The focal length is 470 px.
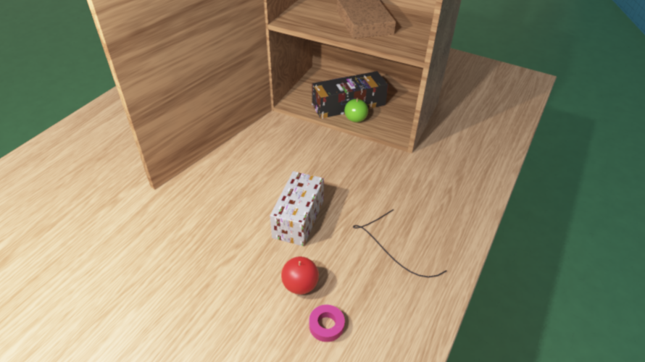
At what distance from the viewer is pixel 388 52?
1.030 meters

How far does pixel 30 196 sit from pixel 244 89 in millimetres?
535

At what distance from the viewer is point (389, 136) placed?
1200 millimetres

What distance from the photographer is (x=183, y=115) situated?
103.4 centimetres

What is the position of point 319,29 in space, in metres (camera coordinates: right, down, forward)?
(-0.006, -0.353, 1.100)

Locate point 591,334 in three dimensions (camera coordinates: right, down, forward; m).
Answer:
(1.052, 0.602, 1.849)

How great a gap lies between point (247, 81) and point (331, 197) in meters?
0.357

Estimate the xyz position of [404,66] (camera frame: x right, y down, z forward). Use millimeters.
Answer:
(226, -313, 1300)

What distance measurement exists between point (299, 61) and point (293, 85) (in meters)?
0.067

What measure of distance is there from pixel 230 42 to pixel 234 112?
183mm

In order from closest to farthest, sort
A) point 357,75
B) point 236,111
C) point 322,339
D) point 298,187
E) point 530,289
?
point 322,339 → point 298,187 → point 236,111 → point 357,75 → point 530,289

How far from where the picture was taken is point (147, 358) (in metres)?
0.789

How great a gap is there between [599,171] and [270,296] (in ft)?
7.506

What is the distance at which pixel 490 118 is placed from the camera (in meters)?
1.281

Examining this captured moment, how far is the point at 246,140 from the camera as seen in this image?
1.198 meters

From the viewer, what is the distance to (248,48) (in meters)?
1.105

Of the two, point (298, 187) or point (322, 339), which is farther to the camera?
point (298, 187)

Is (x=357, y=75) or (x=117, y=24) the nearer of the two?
(x=117, y=24)

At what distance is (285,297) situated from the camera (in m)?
0.876

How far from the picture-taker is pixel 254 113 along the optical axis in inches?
48.41

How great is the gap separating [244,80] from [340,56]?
1.149 feet

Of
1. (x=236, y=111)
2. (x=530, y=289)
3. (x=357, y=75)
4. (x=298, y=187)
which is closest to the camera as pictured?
(x=298, y=187)
